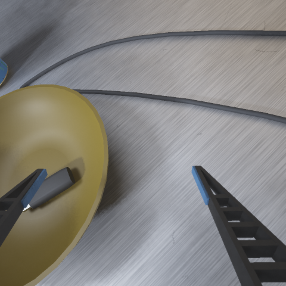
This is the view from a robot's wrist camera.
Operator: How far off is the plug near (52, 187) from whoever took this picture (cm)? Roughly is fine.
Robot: 15 centimetres
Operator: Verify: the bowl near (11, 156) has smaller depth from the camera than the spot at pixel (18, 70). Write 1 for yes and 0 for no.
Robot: 1
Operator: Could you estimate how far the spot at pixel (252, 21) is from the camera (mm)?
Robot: 203 millimetres
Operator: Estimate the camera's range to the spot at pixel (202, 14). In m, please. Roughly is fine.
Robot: 0.22 metres
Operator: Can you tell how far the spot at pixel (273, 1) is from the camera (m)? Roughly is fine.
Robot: 0.21 metres
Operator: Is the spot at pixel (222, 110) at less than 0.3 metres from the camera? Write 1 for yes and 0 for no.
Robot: 1
